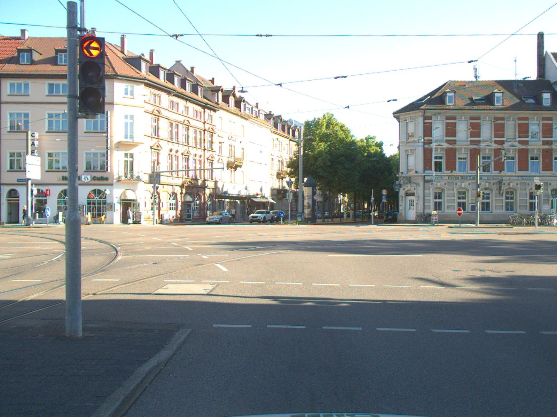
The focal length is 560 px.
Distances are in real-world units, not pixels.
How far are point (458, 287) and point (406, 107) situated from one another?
51.2m

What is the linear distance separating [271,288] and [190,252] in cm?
788

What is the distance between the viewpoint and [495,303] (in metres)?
8.89

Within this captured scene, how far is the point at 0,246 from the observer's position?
1990 cm

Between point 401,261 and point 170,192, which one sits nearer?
point 401,261

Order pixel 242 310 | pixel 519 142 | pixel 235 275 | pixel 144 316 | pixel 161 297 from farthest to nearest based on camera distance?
pixel 519 142 > pixel 235 275 > pixel 161 297 > pixel 242 310 > pixel 144 316

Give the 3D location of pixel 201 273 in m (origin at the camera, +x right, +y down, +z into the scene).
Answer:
(-1.62, 1.30, 11.85)

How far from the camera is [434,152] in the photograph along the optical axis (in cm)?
5714

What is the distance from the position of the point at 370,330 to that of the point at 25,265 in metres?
10.0

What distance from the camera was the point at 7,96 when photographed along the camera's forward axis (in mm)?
58340

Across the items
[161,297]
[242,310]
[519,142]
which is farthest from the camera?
[519,142]

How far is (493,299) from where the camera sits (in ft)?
30.6

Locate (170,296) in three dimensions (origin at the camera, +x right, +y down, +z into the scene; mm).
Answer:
(-1694, 1320, 8891)

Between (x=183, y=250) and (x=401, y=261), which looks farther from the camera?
(x=183, y=250)

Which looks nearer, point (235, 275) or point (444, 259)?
point (235, 275)

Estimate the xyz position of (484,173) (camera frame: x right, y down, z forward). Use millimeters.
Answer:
(21089, -3395, 56763)

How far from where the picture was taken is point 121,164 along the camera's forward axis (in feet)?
191

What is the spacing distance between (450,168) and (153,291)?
5186cm

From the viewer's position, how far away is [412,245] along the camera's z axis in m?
20.5

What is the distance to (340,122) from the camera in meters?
69.8

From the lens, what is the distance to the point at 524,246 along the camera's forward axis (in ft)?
67.2

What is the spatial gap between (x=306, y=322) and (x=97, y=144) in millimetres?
54645

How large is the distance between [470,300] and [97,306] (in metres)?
5.82
